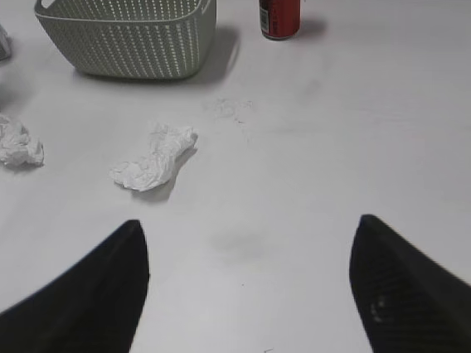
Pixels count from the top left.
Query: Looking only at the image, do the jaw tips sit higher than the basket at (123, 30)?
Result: no
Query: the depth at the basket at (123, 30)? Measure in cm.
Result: 44.6
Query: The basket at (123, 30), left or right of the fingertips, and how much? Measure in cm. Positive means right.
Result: -13.2
